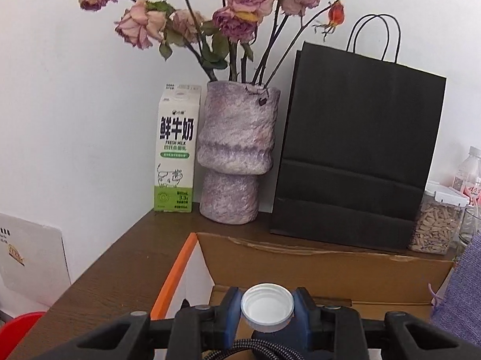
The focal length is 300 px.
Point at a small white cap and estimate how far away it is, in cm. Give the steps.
Location: (267, 306)
Endpoints: (267, 283), (267, 332)
Size in pixels = 332 - 283 = 49 px
Actual size ≈ 2.3 cm
Depth = focal length * actual size / size in pixels = 300 * 2.3 / 49 = 14.1 cm
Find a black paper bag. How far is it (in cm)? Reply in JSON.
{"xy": [364, 119], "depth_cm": 44.2}
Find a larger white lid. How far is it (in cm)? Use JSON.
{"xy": [445, 195], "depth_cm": 46.3}
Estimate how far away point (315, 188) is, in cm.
48.2
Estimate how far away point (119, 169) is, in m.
0.608
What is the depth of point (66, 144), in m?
0.590
